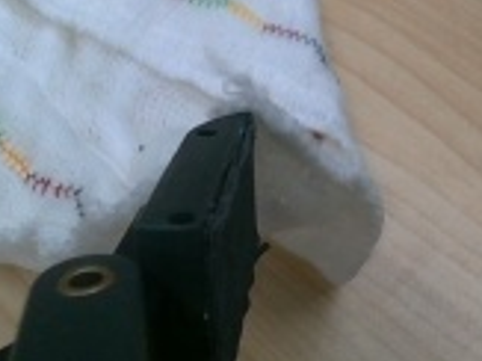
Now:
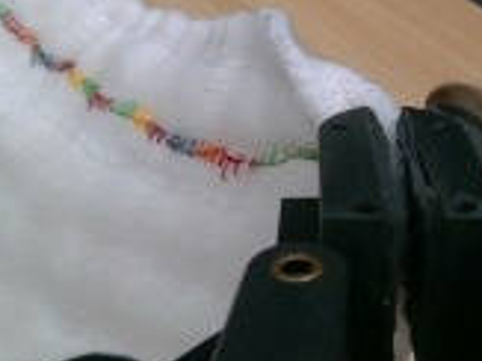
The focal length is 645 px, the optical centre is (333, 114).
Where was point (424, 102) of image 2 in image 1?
out of view
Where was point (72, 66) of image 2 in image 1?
out of view
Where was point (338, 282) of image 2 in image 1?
on the gripper
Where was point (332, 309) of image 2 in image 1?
on the gripper
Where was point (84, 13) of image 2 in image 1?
out of view
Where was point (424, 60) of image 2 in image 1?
out of view
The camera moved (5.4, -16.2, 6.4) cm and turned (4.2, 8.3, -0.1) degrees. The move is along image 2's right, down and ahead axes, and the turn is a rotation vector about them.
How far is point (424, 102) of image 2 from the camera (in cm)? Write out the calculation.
In image 1: out of view, so can't triangulate
Depth by eye ≈ 32.1 cm
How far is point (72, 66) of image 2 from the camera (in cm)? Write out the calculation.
In image 1: out of view, so can't triangulate
Depth by eye ≈ 18.4 cm
